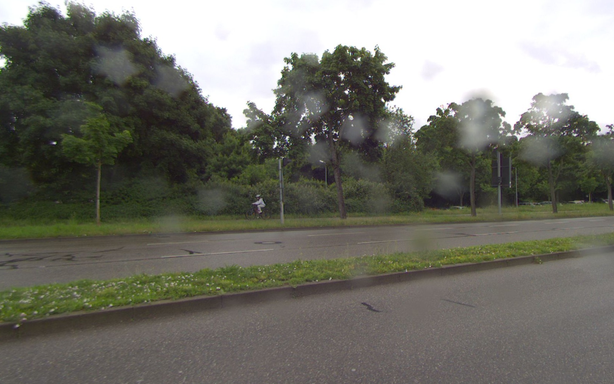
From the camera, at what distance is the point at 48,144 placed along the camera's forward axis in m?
19.0

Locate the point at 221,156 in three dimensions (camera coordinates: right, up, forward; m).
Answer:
(-8.64, 3.49, 37.64)

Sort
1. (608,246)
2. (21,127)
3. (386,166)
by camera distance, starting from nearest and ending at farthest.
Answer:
(608,246), (21,127), (386,166)

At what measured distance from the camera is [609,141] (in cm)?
3843

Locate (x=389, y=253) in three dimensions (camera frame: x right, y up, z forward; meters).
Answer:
(1.57, -1.12, 6.89)

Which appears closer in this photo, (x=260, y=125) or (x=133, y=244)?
(x=133, y=244)

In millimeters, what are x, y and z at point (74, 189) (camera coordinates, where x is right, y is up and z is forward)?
(-13362, 132, 21793)

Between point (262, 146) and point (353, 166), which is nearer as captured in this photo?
point (262, 146)

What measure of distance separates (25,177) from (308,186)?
17558 millimetres

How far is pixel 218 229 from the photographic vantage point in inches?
665

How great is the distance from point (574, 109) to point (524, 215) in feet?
39.2

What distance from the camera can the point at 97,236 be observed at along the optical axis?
1473cm

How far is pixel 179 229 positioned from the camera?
641 inches

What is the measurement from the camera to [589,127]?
3221 cm

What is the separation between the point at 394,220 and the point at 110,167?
18.0 meters

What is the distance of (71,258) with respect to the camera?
28.3ft

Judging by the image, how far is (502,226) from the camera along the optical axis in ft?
58.4

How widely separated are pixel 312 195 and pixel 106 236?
51.4 feet

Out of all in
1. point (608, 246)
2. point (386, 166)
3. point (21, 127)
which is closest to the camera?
point (608, 246)

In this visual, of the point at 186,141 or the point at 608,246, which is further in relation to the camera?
the point at 186,141

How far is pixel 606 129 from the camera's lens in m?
38.4

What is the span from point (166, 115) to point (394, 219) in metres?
15.2

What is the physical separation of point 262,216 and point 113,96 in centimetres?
1015
